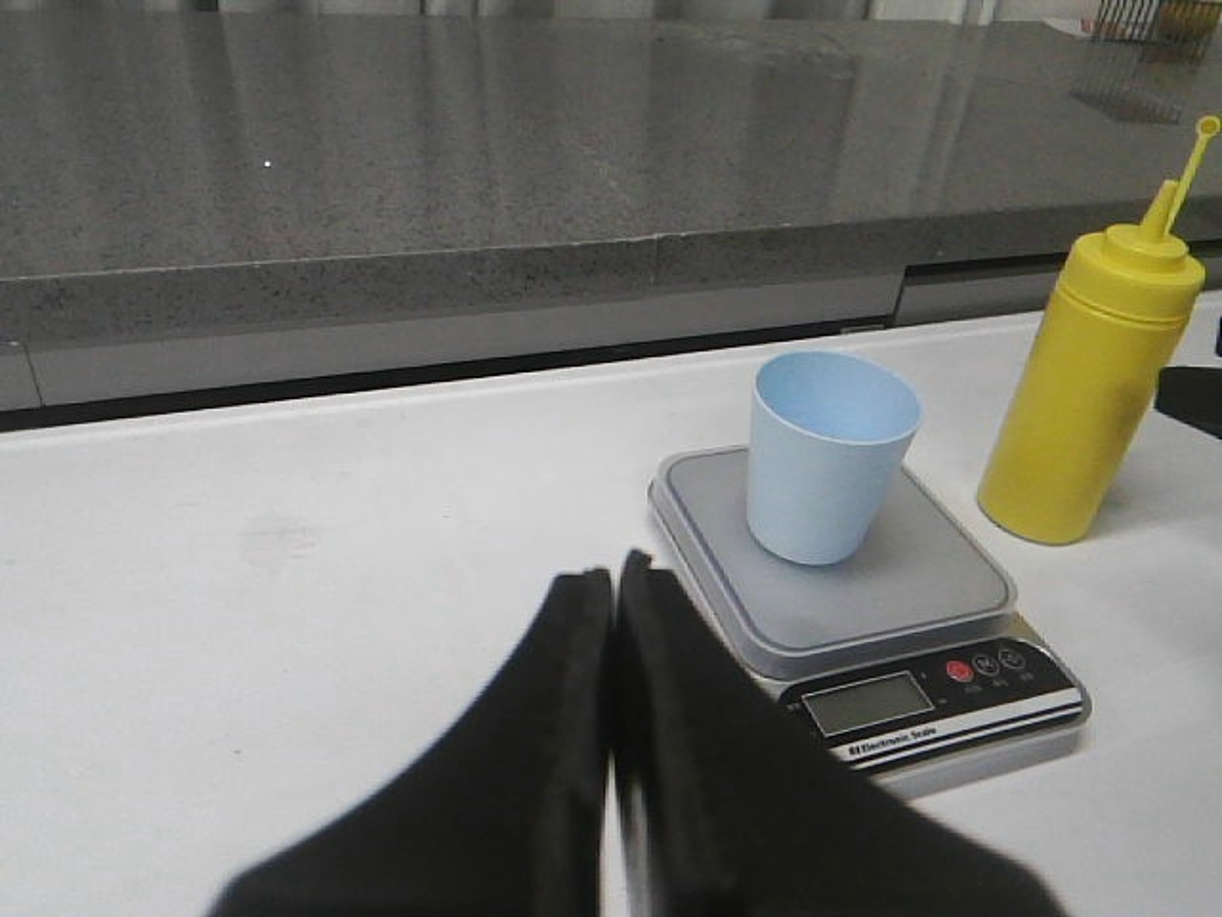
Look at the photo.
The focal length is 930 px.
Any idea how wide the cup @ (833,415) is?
6.7 centimeters.
